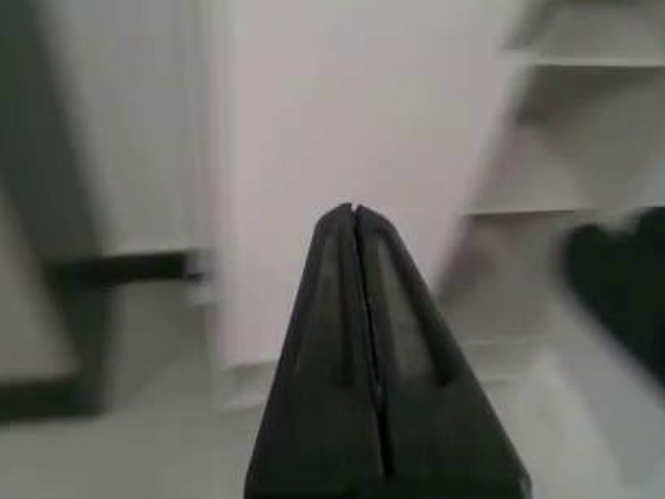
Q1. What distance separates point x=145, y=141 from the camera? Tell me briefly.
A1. The camera is 40.4 cm from point x=145, y=141.

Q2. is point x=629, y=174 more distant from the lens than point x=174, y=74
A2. Yes.

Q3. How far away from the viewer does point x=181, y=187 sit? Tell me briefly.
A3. It's about 44.1 cm away.

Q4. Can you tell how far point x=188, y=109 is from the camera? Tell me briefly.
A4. It's 40.1 cm away.

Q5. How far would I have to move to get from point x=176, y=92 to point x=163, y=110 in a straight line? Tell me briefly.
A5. About 1.7 cm, straight-line.

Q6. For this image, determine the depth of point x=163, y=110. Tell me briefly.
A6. About 39.3 cm.

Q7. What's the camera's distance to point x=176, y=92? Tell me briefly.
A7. It's about 39.0 cm away.

